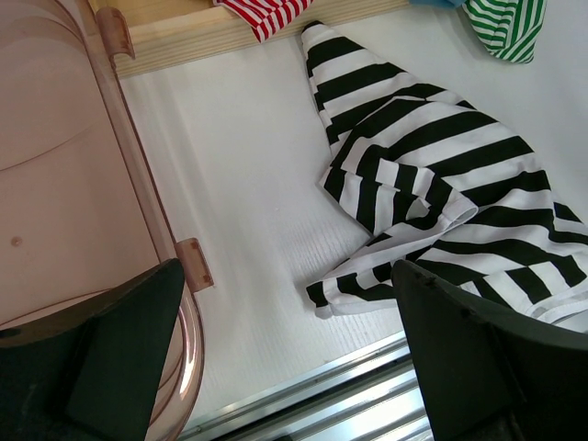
the striped cloth at (452, 197) L-R distance from jaws: right 6 in
the striped cloth at (452, 197) camera depth: 13 in
